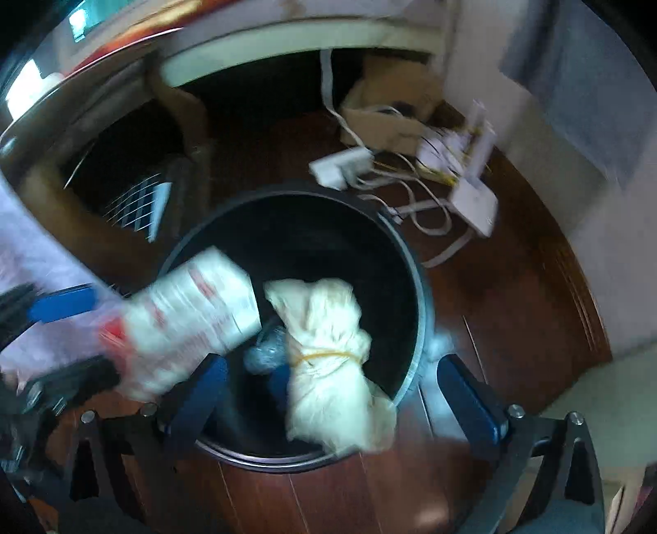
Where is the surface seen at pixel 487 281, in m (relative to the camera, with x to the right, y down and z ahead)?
(0.314, -0.003, 0.440)

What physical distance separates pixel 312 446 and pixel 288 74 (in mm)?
850

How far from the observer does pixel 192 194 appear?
45.4 cm

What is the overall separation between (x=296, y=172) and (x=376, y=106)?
379 millimetres

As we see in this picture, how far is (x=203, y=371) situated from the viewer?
0.091 m

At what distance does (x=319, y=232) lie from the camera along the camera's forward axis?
26.6cm

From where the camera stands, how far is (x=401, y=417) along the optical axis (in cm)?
35.2

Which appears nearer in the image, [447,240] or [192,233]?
[192,233]

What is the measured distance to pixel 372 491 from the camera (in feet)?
0.987

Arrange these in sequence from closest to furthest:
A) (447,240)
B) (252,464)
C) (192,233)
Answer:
1. (252,464)
2. (192,233)
3. (447,240)

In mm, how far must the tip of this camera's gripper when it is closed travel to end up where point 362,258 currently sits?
143

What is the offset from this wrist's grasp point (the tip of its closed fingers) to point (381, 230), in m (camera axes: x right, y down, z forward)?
(0.040, -0.080, 0.073)

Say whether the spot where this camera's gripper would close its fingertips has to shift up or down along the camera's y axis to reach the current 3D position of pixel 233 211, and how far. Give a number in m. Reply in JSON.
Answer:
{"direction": "up", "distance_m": 0.106}

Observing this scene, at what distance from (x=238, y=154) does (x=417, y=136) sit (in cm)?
49.9

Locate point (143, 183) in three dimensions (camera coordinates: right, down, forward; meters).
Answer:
(-0.495, -0.261, 0.491)

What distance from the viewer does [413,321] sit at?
17.3 centimetres

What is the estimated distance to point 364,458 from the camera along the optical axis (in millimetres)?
327

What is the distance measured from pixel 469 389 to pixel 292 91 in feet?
2.857

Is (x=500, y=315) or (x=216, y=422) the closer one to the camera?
(x=216, y=422)

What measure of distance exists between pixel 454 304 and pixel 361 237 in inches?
11.32

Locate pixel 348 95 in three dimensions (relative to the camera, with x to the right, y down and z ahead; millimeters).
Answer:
(50, -532, 572)

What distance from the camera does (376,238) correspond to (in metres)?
0.215

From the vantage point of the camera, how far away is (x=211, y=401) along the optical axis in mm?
90

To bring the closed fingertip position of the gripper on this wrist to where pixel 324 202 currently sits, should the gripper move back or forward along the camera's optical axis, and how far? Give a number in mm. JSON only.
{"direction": "forward", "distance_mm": 96}

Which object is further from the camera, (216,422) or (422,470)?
(422,470)

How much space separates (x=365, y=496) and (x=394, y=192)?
60.6cm

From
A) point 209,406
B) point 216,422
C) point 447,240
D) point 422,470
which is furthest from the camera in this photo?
point 447,240
